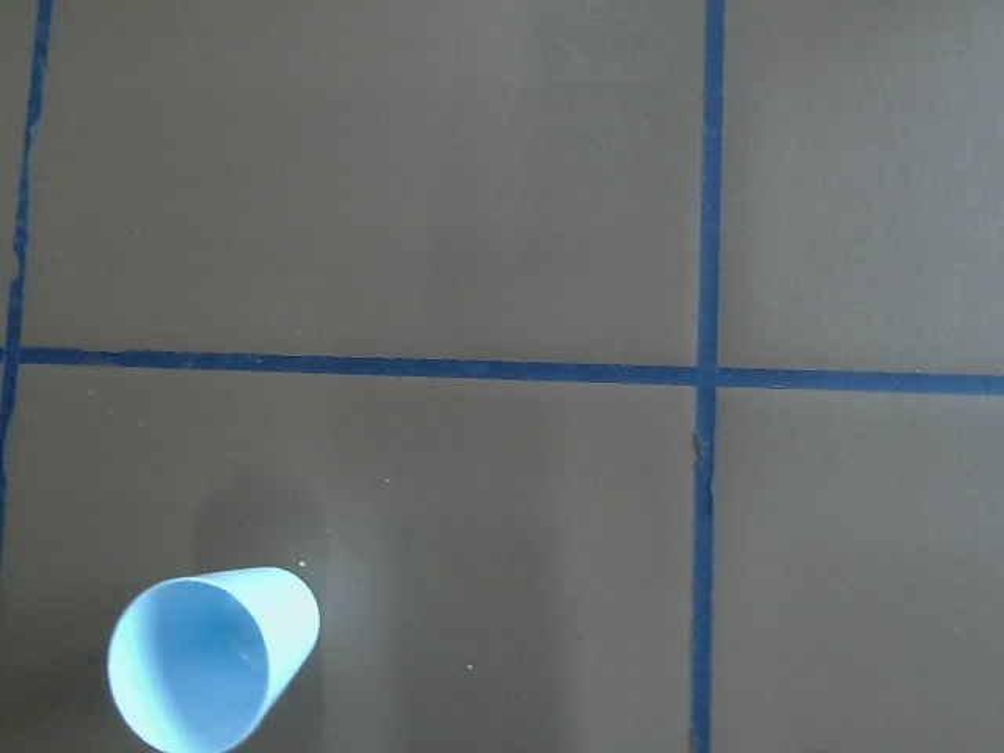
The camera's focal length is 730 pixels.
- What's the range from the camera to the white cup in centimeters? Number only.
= 36.6
